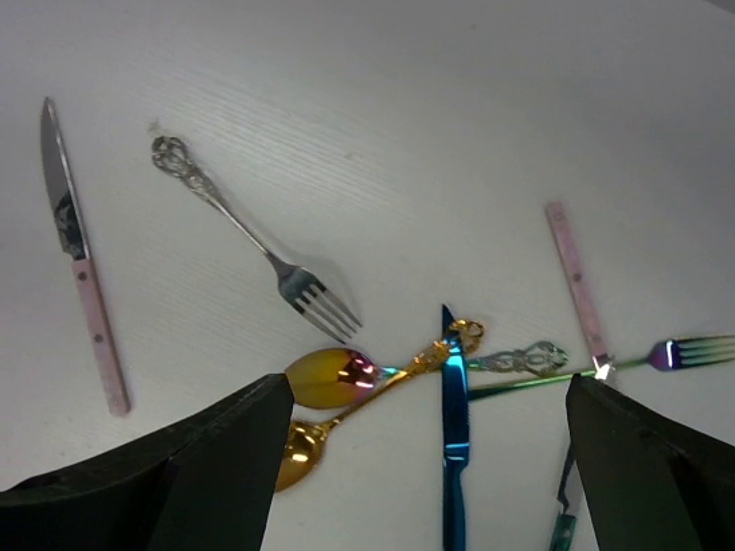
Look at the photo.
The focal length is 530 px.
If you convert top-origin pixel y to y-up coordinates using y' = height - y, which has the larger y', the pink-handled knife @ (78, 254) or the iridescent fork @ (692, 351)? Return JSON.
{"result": "the pink-handled knife"}

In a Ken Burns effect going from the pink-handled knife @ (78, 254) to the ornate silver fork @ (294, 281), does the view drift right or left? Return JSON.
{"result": "right"}

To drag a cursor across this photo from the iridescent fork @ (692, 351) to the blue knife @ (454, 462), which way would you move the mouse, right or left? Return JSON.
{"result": "left"}

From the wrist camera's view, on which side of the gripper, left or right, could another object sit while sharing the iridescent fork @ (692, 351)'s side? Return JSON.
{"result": "right"}

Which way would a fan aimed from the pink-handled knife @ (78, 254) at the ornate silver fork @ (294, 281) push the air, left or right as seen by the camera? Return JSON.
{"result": "right"}

